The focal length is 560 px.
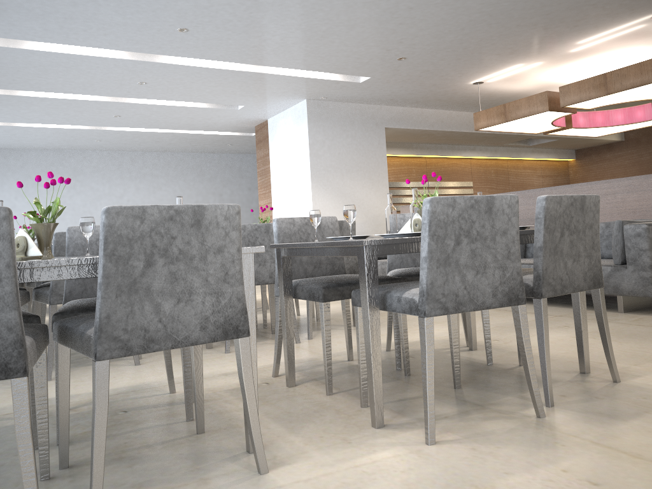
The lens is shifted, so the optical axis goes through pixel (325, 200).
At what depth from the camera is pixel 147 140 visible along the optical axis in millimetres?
9735

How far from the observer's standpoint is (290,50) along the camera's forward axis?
5531 mm

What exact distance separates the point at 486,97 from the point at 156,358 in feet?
20.4

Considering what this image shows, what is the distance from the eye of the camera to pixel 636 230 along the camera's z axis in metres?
3.80

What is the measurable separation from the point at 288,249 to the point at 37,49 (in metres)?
3.96

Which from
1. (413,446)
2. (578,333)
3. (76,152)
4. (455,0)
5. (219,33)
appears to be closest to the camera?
(413,446)

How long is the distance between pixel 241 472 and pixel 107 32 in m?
4.22

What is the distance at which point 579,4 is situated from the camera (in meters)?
4.79

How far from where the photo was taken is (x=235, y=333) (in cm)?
158

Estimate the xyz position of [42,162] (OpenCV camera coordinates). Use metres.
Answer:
(-5.02, -0.68, 9.98)

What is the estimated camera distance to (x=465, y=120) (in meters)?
8.87

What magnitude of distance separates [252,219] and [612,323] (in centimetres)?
891

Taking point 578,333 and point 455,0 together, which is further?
point 455,0

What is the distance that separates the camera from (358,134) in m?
7.86

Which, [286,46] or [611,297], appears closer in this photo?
[611,297]

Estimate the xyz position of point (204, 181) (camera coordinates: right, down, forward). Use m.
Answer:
(-2.47, -0.39, 11.39)

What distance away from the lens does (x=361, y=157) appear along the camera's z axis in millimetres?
7849

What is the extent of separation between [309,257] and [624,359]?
1.56m

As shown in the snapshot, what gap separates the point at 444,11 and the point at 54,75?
4013mm

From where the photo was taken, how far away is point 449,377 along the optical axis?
2490mm

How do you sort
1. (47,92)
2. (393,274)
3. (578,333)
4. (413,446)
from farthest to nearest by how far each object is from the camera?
(47,92), (393,274), (578,333), (413,446)

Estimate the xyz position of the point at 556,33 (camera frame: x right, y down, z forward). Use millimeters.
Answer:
(2242, -1624, 5482)

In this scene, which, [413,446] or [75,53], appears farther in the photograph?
[75,53]
